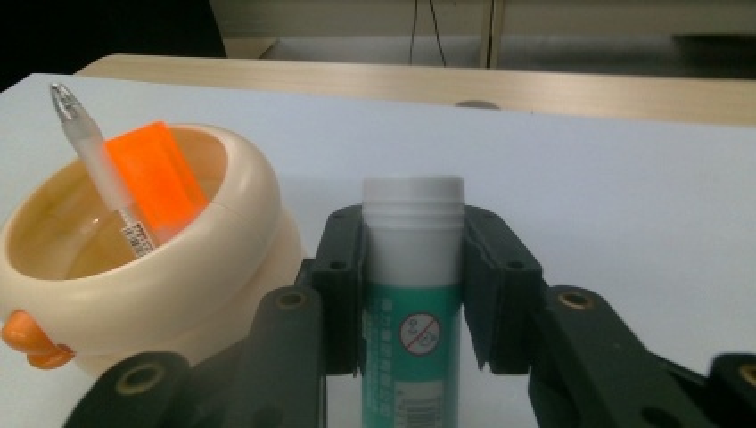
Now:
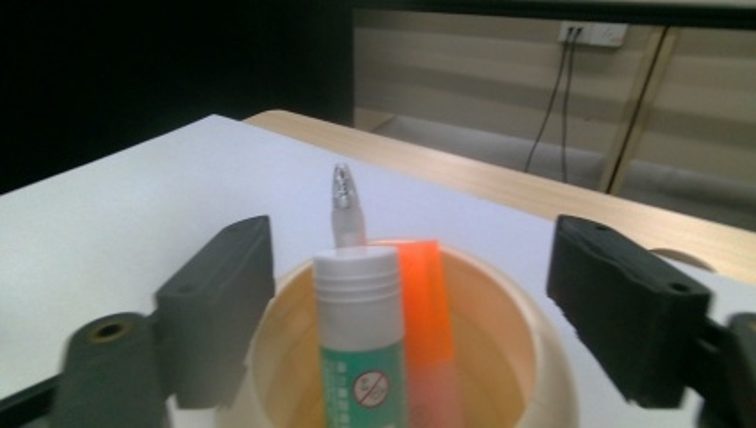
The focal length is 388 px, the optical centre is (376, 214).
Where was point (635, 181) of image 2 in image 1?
[511, 55]
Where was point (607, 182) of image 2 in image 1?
[485, 61]
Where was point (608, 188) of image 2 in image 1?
[487, 65]
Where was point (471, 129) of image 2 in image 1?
[352, 37]
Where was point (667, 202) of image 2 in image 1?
[541, 70]
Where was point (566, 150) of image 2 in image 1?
[440, 39]
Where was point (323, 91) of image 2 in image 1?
[180, 27]
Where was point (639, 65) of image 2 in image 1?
out of view
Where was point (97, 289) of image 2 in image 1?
out of view
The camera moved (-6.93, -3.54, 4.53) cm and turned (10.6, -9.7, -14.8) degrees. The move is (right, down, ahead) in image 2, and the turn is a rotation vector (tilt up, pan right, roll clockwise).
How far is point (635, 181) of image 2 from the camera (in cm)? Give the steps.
Same point in image 1: (511, 55)
Lens distortion: small
Corrected for the turn = (511, 55) rotated by (-10.6, 9.7, 14.8) degrees = (610, 172)
Shift in x = 610 - 635 = -25 px
Pixels from centre = 610 - 376 = 234 px
Depth = (focal length * move right - pixels from centre * move ahead) / shift = (388 * (-6.93) - 234 * 4.53) / (-25) = (-2688.84 - 1060.02) / (-25) = -3748.86 / (-25) = 150.0 cm
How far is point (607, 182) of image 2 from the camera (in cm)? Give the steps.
Same point in image 1: (485, 61)
Lens distortion: small
Corrected for the turn = (485, 61) rotated by (-10.6, 9.7, 14.8) degrees = (580, 172)
Shift in x = 580 - 607 = -27 px
Pixels from centre = 580 - 376 = 204 px
Depth = (focal length * move right - pixels from centre * move ahead) / shift = (388 * (-6.93) - 204 * 4.53) / (-27) = (-2688.84 - 924.12) / (-27) = -3612.96 / (-27) = 133.8 cm
